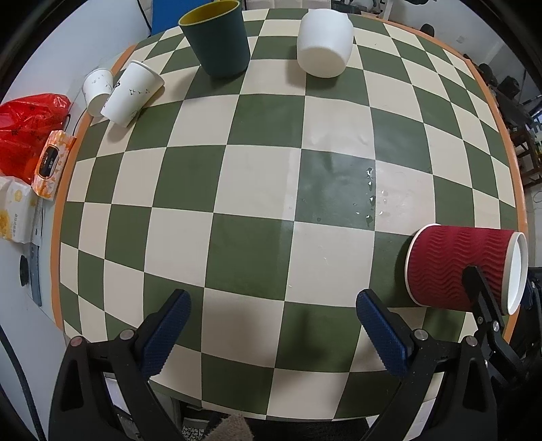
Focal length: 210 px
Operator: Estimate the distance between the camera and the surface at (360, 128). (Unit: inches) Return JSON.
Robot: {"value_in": 7.9}
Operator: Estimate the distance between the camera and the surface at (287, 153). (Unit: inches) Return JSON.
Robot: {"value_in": 8.1}
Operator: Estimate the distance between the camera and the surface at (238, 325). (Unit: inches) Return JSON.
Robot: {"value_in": 7.5}
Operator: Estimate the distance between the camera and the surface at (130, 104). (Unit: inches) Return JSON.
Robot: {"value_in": 7.8}
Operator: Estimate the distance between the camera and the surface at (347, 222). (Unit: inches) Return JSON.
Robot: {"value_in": 7.6}
